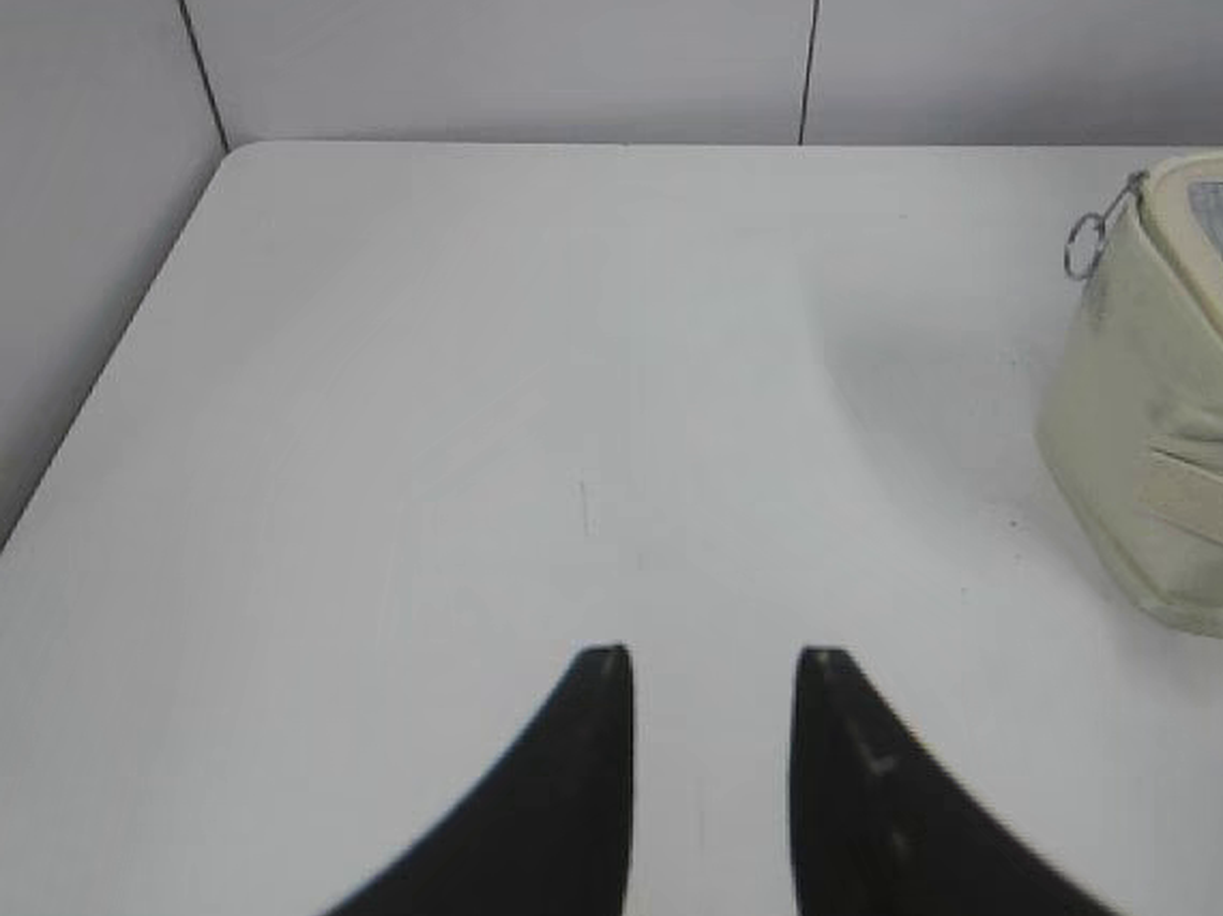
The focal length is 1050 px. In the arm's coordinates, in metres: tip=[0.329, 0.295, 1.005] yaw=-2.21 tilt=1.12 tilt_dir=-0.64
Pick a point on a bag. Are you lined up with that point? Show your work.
Bag: pixel (1202, 490)
Going straight down, the gripper lands: below the image
Error right in the image ≈ 0.185 m
Error up in the image ≈ 0.195 m
Image right, in the arm's axes = (cos(yaw), sin(yaw)) = (cos(-2.21), sin(-2.21)) = (-0.597, -0.803)
Image up, in the arm's axes = (-sin(yaw), cos(yaw)) = (0.803, -0.597)
Move = error right × image right + error up × image up = 0.185 × (-0.597, -0.803) + 0.195 × (0.803, -0.597) = (0.046, -0.265) m
New position = tip + move = (0.329, 0.295) + (0.046, -0.265) = (0.375, 0.030) m
Length of the move = √(0.046² + (-0.265)²) = 0.269 m
Lined up (within 0.02 m)? 0.269 ≥ 0.02, so no
